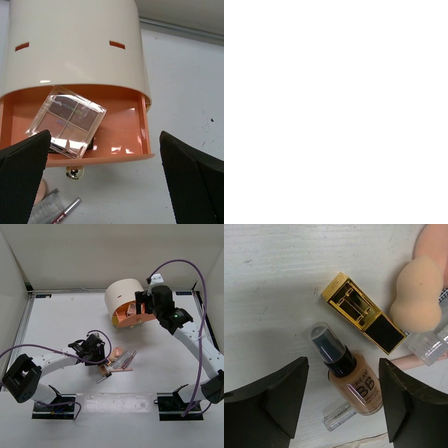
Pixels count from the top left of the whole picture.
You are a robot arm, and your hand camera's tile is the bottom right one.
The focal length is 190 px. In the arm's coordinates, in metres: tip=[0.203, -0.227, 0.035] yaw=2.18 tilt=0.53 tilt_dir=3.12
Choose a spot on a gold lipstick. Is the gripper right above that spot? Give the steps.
Gold lipstick: at (362, 318)
Spot straight below the gripper: (342, 361)
Gap right in the image ≈ 0.017 m
Gap up in the image ≈ 0.032 m
Image right, in the arm's axes = (cos(yaw), sin(yaw)) = (cos(2.18), sin(2.18)) = (-0.572, 0.820)
Image up, in the arm's axes = (-sin(yaw), cos(yaw)) = (-0.820, -0.572)
Move = gap right * image right + gap up * image up = 0.017 * (-0.572, 0.820) + 0.032 * (-0.820, -0.572) = (-0.036, -0.004) m
Target = tip + move = (0.203, -0.227) + (-0.036, -0.004) = (0.167, -0.231) m
Distance to move = sqrt((-0.036)^2 + (-0.004)^2) = 0.036 m
Lined up (within 0.02 m)? 0.036 >= 0.02, so no
